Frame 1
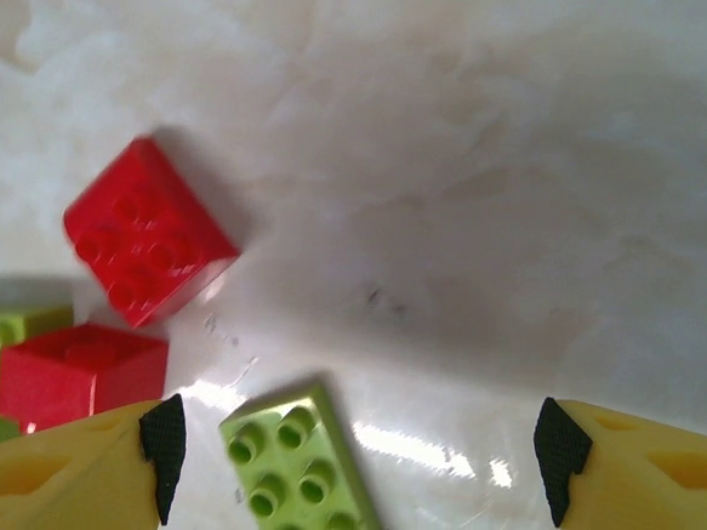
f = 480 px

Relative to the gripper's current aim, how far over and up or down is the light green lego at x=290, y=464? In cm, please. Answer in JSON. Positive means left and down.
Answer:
{"left_cm": 1.9, "down_cm": 4.2}
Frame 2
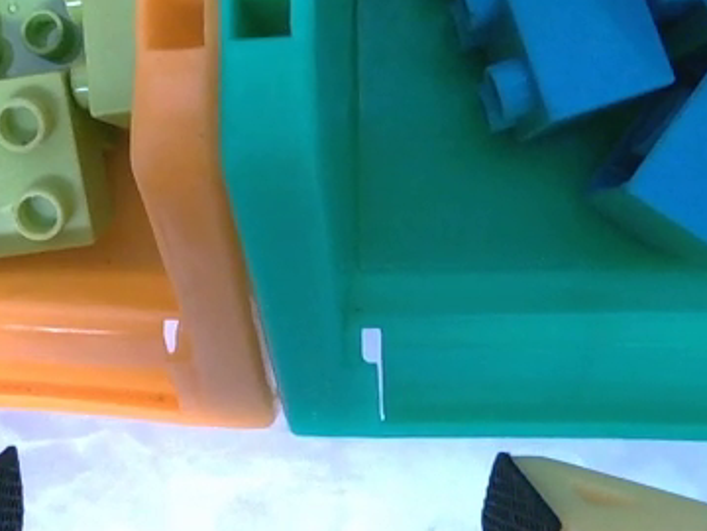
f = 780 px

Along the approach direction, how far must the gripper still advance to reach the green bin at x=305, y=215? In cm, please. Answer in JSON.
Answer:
{"value_cm": 1.0}
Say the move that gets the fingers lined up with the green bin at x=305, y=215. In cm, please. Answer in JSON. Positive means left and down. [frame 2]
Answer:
{"left_cm": -0.6, "down_cm": -3.3}
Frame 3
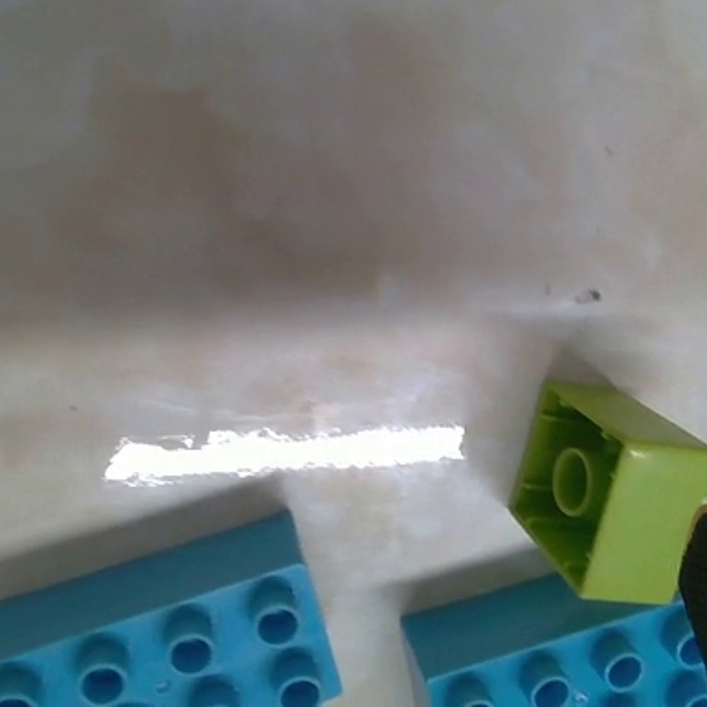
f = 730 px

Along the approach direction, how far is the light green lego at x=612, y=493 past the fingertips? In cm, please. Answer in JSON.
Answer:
{"value_cm": 2.8}
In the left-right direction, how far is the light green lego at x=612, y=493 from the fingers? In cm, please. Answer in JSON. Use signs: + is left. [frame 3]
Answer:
{"left_cm": -5.0}
